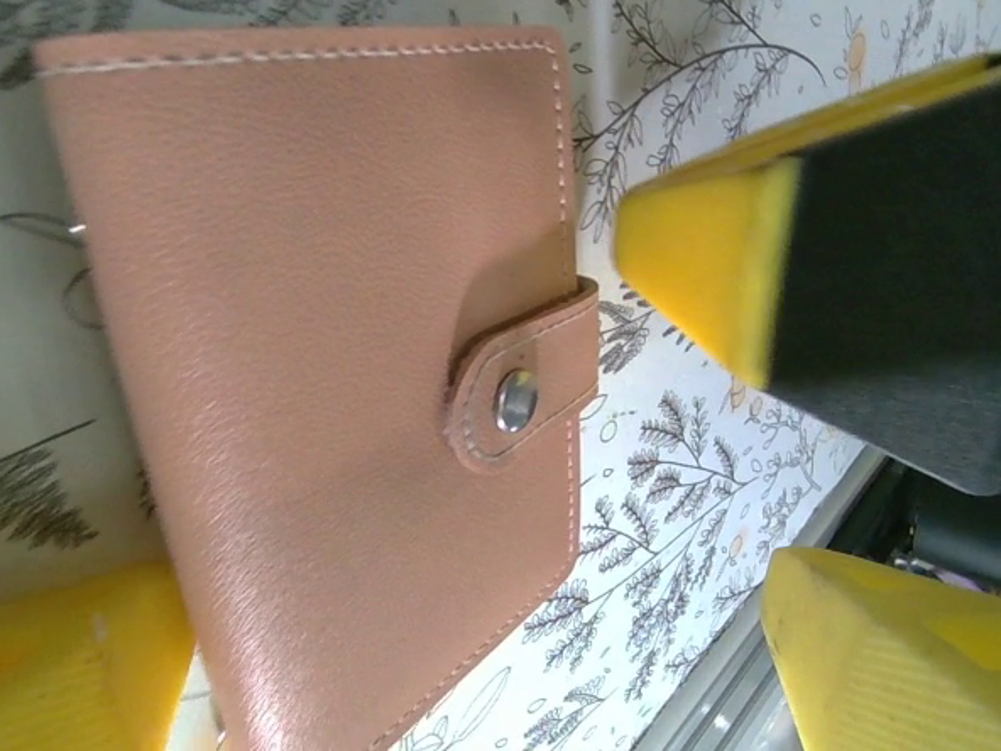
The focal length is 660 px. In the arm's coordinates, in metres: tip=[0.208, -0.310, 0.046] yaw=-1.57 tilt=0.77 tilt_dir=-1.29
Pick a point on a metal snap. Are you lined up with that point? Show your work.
Metal snap: pixel (514, 400)
Going straight down, the gripper lands at: (433, 559)
Error right in the picture ~ 0.012 m
Error up in the picture ~ 0.024 m
Picture right, in the arm's axes = (cos(yaw), sin(yaw)) = (cos(-1.57), sin(-1.57)) = (0.001, -1.000)
Picture up, in the arm's axes = (-sin(yaw), cos(yaw)) = (1.000, 0.001)
Move = error right * picture right + error up * picture up = 0.012 * (0.001, -1.000) + 0.024 * (1.000, 0.001) = (0.024, -0.012) m
Target = tip + move = (0.208, -0.310) + (0.024, -0.012) = (0.232, -0.322) m
Distance to move = sqrt(0.024**2 + (-0.012)**2) = 0.027 m
Lined up (within 0.02 m)? 0.027 >= 0.02, so no
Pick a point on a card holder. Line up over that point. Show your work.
Card holder: pixel (327, 362)
Going straight down, the gripper lands at: (433, 559)
Error right in the picture ~ -0.017 m
Error up in the picture ~ 0.035 m
Picture right, in the arm's axes = (cos(yaw), sin(yaw)) = (cos(-1.57), sin(-1.57)) = (0.001, -1.000)
Picture up, in the arm's axes = (-sin(yaw), cos(yaw)) = (1.000, 0.001)
Move = error right * picture right + error up * picture up = -0.017 * (0.001, -1.000) + 0.035 * (1.000, 0.001) = (0.035, 0.017) m
Target = tip + move = (0.208, -0.310) + (0.035, 0.017) = (0.243, -0.293) m
Distance to move = sqrt(0.035**2 + 0.017**2) = 0.039 m
Lined up to begin with (within 0.02 m)? 0.039 >= 0.02, so no
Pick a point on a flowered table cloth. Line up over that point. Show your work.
Flowered table cloth: pixel (714, 498)
Going straight down, the gripper lands at: (433, 559)
Error right in the picture ~ 0.137 m
Error up in the picture ~ -0.048 m (measured parallel to the ground, though from here the point appears above the landing spot)
Picture right, in the arm's axes = (cos(yaw), sin(yaw)) = (cos(-1.57), sin(-1.57)) = (0.001, -1.000)
Picture up, in the arm's axes = (-sin(yaw), cos(yaw)) = (1.000, 0.001)
Move = error right * picture right + error up * picture up = 0.137 * (0.001, -1.000) + (-0.048) * (1.000, 0.001) = (-0.048, -0.137) m
Target = tip + move = (0.208, -0.310) + (-0.048, -0.137) = (0.160, -0.447) m
Distance to move = sqrt((-0.048)**2 + (-0.137)**2) = 0.145 m
Lined up to begin with (within 0.02 m)? 0.145 >= 0.02, so no
